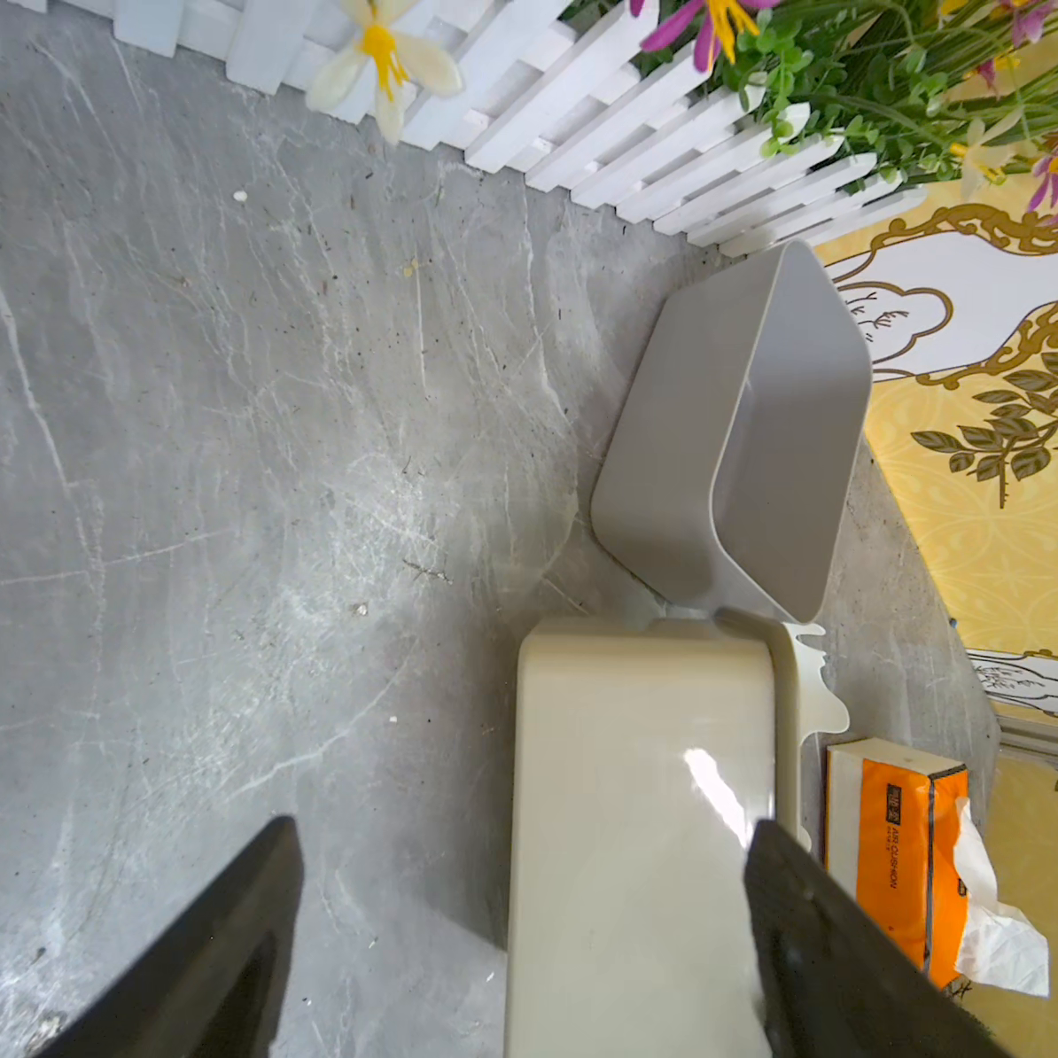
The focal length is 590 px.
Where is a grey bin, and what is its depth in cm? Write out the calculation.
Pixel: (743, 518)
Edge pixels: (628, 398), (855, 450)
Size in the image = sqrt((855 - 628)**2 + (450 - 398)**2) = 233 px
True size ~ 15.0 cm
Distance = focal length * true size / size in the image = 590 * 15.0 / 233 = 38.0 cm
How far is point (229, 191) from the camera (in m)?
0.24
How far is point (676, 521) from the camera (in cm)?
29.3
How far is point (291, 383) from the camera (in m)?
0.25
